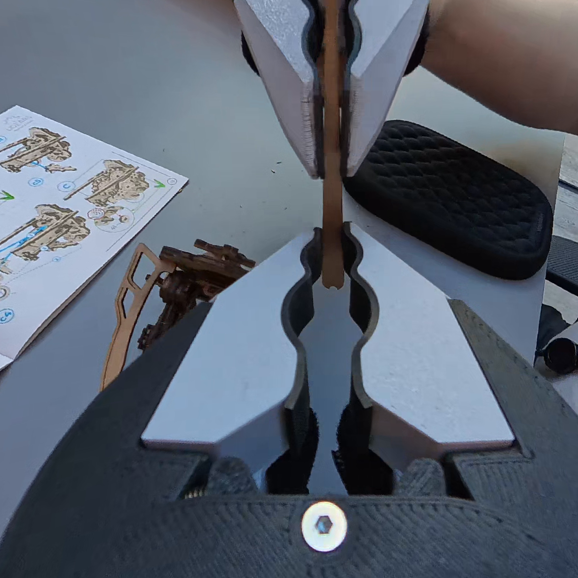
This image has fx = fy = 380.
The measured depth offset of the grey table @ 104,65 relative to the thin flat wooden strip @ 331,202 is 0.21m.
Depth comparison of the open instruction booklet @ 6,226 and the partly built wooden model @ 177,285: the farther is the open instruction booklet.
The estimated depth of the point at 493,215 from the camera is 0.28m.
